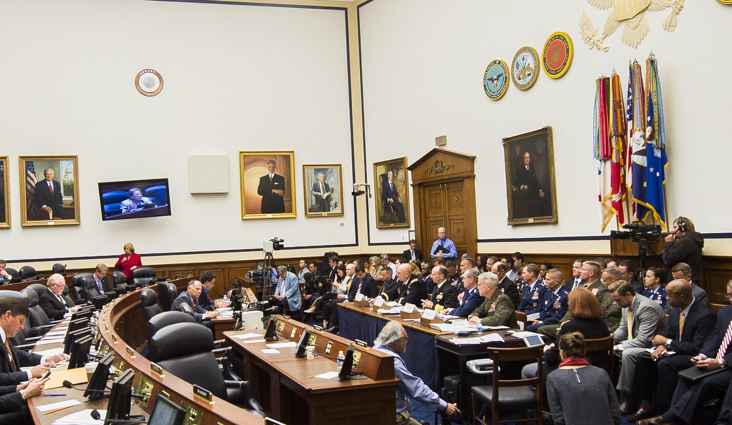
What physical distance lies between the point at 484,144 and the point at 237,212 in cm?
558

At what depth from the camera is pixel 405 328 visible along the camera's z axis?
7.23m

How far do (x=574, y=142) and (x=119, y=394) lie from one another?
8691mm

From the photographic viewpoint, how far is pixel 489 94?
11.9m

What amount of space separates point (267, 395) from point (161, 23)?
10.7 m

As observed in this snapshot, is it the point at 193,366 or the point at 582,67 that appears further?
the point at 582,67

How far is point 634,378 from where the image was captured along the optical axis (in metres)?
6.10

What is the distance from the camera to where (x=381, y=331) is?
592 centimetres

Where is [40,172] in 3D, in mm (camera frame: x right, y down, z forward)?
(-6819, -853, 12453)

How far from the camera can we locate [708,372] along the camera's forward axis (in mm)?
5427

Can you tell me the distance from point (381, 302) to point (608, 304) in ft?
9.73

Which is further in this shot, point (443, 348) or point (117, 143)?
point (117, 143)

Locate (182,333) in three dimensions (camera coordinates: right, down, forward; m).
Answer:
(-1.28, 0.85, 4.31)

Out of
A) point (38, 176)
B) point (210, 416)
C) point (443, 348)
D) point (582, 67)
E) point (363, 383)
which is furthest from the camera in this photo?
point (38, 176)

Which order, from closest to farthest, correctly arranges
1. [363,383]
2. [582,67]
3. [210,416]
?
[210,416] → [363,383] → [582,67]

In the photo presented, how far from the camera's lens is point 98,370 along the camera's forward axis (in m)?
3.49

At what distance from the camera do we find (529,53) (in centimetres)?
1104

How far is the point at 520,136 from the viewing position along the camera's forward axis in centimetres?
1122

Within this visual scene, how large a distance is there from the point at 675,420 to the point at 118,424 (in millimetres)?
4189

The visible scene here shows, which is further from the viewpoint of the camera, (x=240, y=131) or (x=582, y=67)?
(x=240, y=131)

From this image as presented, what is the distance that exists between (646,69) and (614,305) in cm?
364

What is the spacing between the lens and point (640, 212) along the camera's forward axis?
907 cm

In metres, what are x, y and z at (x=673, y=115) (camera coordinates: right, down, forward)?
(3.75, -1.21, 8.91)
